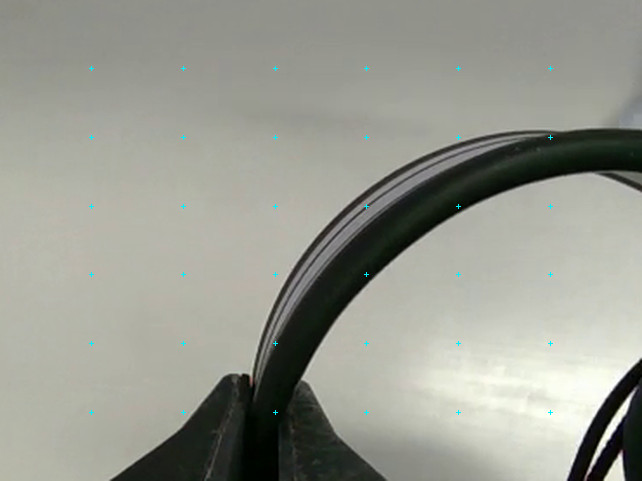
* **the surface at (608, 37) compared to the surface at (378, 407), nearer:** The surface at (378, 407).
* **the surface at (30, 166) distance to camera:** 41 cm.
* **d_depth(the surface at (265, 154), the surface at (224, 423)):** 30 cm.
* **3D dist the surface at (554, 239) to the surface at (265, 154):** 17 cm.
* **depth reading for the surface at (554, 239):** 37 cm.
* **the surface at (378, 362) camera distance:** 35 cm.
